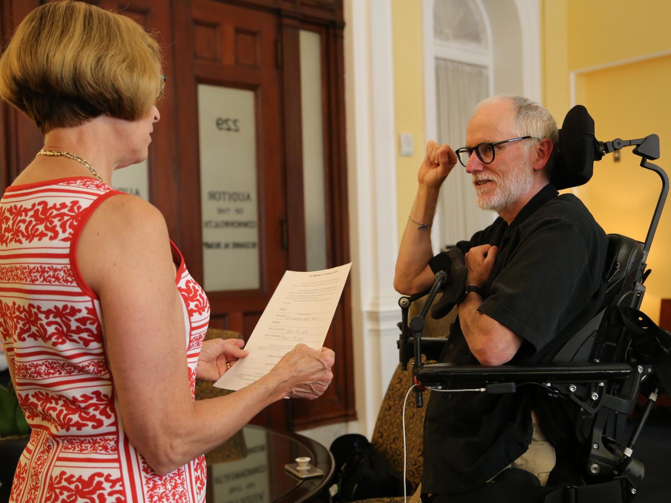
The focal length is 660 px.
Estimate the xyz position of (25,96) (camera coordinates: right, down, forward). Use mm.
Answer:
(-480, -241, 1013)

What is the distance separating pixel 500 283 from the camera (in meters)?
1.56

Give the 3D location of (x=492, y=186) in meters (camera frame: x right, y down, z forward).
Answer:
(0.44, -0.18, 1.86)

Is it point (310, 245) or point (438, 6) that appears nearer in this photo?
point (310, 245)

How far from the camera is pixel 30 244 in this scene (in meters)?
0.96

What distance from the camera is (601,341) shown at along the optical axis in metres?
1.62

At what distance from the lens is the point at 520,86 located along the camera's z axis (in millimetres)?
5804

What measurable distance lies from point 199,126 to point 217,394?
1.82 metres

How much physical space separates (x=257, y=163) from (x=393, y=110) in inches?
40.5

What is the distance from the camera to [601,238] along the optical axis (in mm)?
1635

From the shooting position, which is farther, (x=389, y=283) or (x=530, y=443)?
(x=389, y=283)

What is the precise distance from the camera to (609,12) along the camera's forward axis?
19.6ft

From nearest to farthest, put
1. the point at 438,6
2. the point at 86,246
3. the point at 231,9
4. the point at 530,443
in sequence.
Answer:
the point at 86,246 → the point at 530,443 → the point at 231,9 → the point at 438,6

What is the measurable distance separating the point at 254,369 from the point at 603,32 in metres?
5.84

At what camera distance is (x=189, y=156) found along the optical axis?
3.90 m

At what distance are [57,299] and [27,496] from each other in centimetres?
34

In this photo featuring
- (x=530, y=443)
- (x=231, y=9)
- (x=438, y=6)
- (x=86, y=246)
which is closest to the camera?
(x=86, y=246)

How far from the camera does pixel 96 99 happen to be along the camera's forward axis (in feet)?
3.26

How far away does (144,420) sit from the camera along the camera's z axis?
937mm

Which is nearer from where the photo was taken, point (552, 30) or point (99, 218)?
point (99, 218)

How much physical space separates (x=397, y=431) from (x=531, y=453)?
87 cm

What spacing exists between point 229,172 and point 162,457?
10.6ft

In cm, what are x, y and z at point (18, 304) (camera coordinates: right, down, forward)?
(-47, 8, 98)
